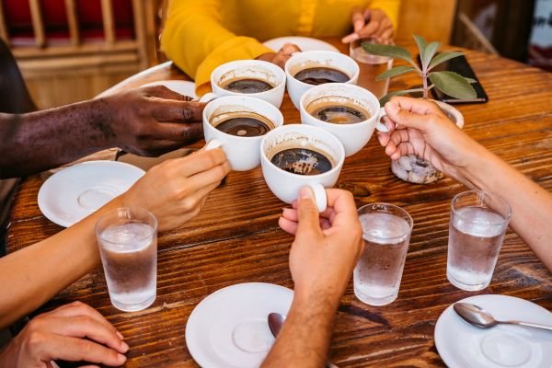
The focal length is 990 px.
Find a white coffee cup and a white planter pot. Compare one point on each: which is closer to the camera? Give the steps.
White coffee cup: at (293, 180), depth ≈ 115.9 cm
White planter pot: at (419, 165), depth ≈ 134.6 cm
Depths: 115.9 < 134.6
Answer: white coffee cup
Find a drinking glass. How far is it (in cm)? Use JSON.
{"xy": [129, 257], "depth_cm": 112.3}
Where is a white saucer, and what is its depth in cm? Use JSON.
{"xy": [85, 189], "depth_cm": 132.8}
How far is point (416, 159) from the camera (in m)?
1.34
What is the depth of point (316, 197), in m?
1.14
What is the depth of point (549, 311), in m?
1.16
